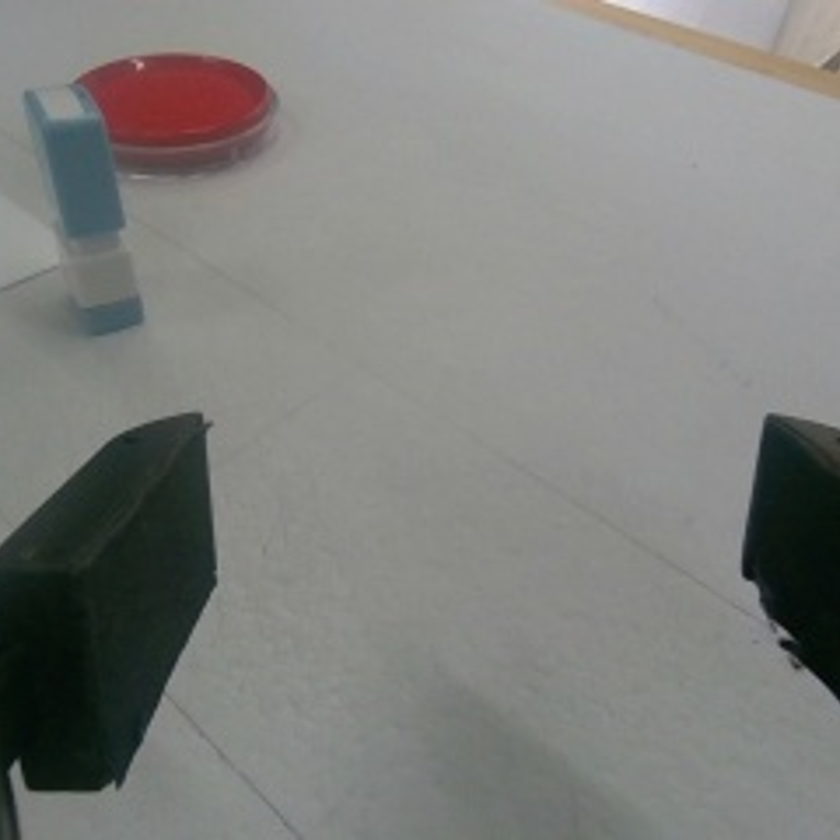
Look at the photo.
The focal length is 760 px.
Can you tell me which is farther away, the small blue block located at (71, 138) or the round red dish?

The round red dish.

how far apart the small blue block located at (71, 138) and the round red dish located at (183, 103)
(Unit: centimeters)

12.7 cm.

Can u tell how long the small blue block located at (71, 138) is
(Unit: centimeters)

3.4 cm.

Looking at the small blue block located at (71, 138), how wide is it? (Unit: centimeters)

1.6 cm.

